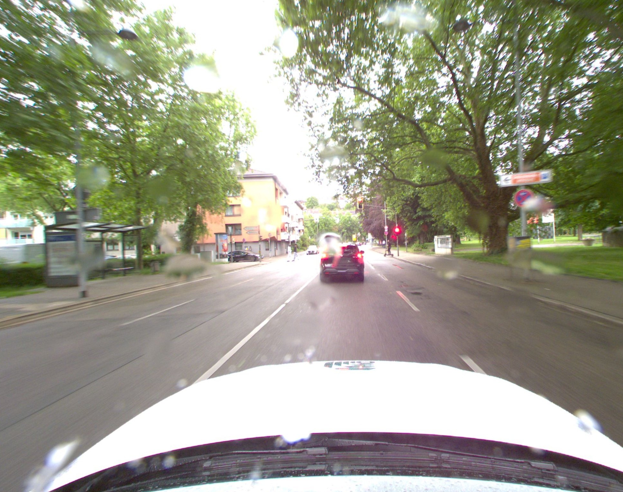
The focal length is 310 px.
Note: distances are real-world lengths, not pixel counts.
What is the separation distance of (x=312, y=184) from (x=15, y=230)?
51.7 metres

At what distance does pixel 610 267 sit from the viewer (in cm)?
997

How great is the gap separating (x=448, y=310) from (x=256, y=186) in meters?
42.4

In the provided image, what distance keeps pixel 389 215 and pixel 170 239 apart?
3491 centimetres

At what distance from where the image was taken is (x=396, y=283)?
11.3 m

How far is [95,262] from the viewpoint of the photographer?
19814mm

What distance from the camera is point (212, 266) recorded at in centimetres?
2473

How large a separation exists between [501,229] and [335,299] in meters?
16.1

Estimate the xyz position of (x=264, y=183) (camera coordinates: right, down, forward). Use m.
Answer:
(-6.59, -9.09, 46.33)

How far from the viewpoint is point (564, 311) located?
6.19 meters

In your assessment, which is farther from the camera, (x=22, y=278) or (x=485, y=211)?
(x=485, y=211)

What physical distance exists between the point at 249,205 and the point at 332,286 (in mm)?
37212

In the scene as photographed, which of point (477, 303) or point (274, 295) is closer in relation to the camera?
point (477, 303)

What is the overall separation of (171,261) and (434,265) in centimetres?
2085

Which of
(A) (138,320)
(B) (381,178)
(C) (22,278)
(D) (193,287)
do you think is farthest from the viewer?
(B) (381,178)

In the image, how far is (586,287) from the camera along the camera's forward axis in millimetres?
7847

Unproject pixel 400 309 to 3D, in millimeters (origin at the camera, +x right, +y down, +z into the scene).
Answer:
(2096, 1451, 7019)

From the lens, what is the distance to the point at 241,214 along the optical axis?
46574 millimetres

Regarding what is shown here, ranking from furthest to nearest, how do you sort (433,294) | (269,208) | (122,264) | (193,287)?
(269,208) → (122,264) → (193,287) → (433,294)

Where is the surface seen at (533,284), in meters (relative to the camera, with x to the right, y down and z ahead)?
(6.91, 1.19, 8.94)

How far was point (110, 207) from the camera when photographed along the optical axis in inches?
884

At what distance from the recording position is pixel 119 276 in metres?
19.2

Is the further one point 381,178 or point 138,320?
point 381,178
